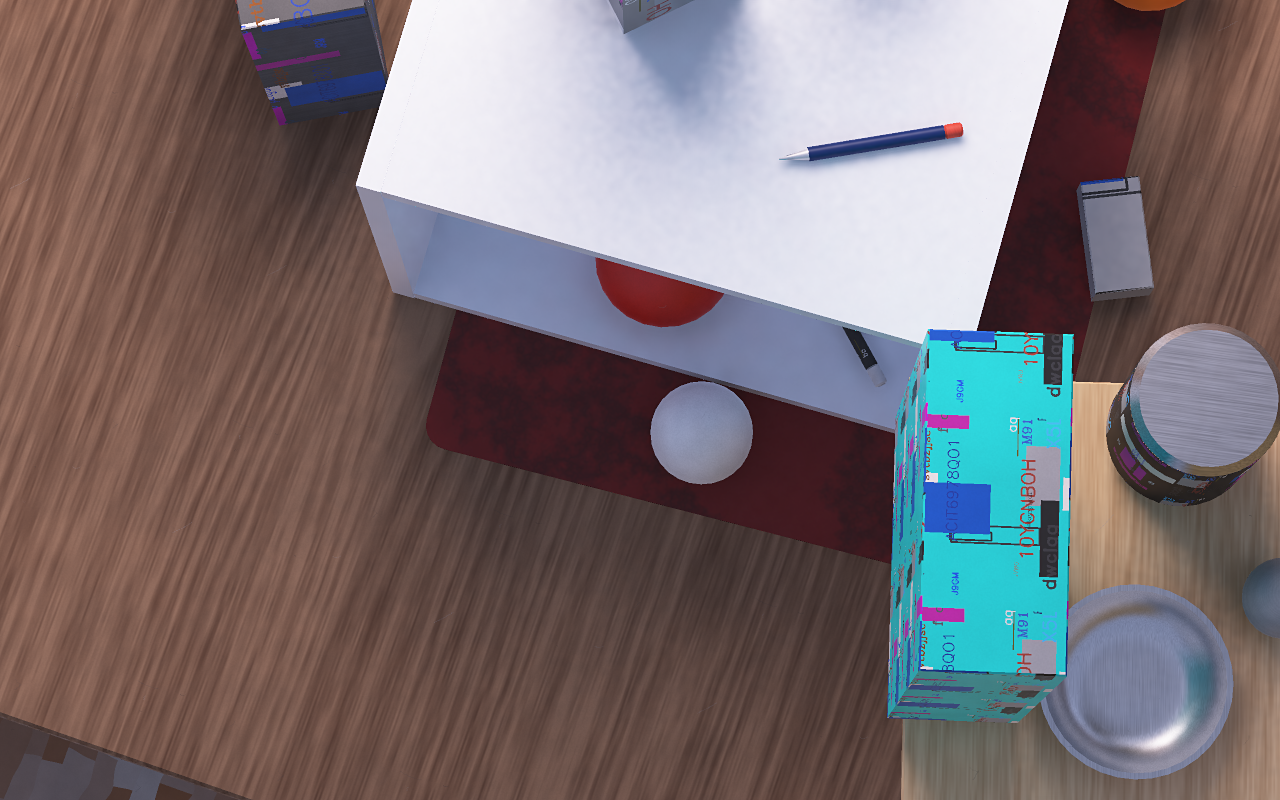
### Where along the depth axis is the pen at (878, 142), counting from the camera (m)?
~1.98 m

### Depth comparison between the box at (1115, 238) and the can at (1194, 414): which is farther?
the box

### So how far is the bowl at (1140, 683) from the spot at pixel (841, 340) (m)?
~0.37 m

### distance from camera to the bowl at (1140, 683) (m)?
~1.95 m

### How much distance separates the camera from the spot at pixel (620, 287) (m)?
~2.19 m

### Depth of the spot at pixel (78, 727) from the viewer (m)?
~2.23 m

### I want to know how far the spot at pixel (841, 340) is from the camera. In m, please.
~2.25 m

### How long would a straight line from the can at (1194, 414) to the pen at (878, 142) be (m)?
~0.23 m

